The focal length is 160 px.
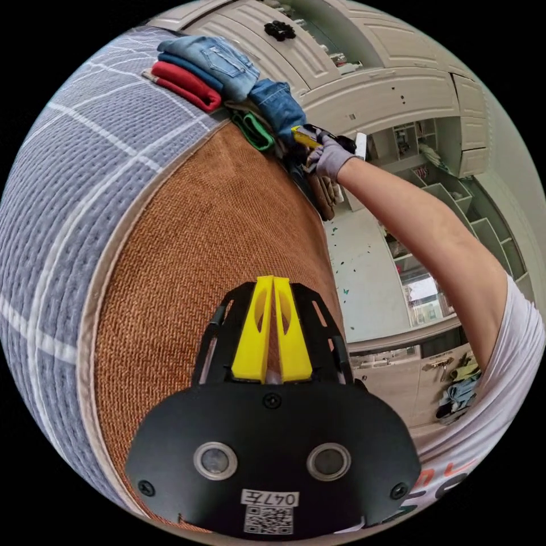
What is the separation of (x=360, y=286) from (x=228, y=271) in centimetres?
163.4

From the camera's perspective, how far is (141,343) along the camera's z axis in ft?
0.295

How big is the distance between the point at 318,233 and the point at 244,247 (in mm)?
519

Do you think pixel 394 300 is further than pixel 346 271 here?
No

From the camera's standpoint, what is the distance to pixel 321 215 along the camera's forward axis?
811 mm

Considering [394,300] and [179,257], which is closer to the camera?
[179,257]

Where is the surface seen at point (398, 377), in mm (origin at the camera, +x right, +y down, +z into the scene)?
(995, 798, 880)

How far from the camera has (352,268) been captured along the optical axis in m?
1.633

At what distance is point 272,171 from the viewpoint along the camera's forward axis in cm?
43.7

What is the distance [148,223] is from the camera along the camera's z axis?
12.1cm

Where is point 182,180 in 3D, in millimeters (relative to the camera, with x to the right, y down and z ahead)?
(-120, -129, 168)

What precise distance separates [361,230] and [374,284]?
681mm

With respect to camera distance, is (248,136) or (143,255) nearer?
(143,255)

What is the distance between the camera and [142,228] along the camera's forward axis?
11.5cm

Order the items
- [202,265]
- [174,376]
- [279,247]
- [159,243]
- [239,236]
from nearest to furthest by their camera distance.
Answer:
[174,376] → [159,243] → [202,265] → [239,236] → [279,247]

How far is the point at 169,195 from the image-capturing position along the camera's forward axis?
146mm

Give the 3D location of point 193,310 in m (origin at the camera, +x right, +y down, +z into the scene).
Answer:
(-0.078, 0.032, 0.141)

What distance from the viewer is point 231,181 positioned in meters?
0.256

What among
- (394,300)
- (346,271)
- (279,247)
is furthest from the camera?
(346,271)

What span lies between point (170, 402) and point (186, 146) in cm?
31.1

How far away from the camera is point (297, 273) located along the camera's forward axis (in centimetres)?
37.2

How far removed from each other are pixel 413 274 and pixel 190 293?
1.963 m

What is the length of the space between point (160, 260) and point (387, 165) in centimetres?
272.8
